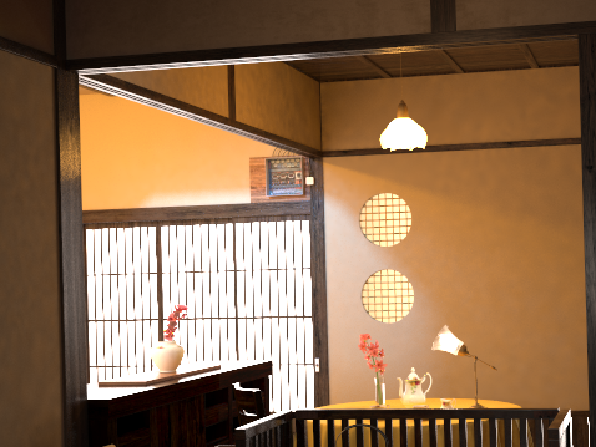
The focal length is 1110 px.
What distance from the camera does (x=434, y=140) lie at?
850 centimetres

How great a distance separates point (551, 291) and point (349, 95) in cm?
220

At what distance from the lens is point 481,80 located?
331 inches

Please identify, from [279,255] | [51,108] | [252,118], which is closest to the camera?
[51,108]

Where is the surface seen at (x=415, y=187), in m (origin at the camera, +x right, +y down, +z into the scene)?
(0.91, -0.28, 8.52)

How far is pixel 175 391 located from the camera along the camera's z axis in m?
5.74

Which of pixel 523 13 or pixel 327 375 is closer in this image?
pixel 523 13

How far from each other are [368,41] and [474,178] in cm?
390

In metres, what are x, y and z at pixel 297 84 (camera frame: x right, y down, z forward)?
(0.00, -1.03, 8.26)

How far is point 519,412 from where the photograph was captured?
4.34 metres

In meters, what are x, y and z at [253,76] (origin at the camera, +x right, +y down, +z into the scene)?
(-0.28, -0.96, 7.38)

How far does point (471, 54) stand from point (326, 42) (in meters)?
3.30

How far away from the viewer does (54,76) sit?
5.00 metres

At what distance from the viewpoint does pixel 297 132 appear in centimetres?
821

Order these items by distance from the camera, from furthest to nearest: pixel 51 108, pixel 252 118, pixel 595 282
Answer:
pixel 252 118 → pixel 51 108 → pixel 595 282

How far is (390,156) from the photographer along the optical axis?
8595 mm

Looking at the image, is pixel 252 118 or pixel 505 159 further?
pixel 505 159

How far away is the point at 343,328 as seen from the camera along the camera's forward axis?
28.4ft

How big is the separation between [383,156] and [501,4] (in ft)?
13.6

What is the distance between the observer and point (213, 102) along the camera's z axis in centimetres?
671

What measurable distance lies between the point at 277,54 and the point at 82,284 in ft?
4.51

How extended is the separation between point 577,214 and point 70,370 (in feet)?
14.7

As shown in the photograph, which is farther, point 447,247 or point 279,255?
point 279,255
